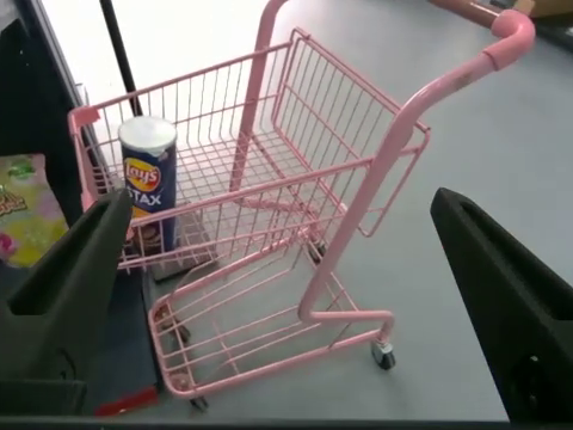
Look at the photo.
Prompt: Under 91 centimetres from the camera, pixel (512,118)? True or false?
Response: False

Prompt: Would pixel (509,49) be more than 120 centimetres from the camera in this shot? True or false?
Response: False

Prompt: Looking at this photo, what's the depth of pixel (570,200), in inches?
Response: It's about 68.9 inches away.

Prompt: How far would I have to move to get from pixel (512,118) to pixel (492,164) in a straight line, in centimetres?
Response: About 40.6 centimetres, straight-line.

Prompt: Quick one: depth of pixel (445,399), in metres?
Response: Depth: 1.146 metres.

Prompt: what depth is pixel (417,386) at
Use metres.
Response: 1.164 metres.

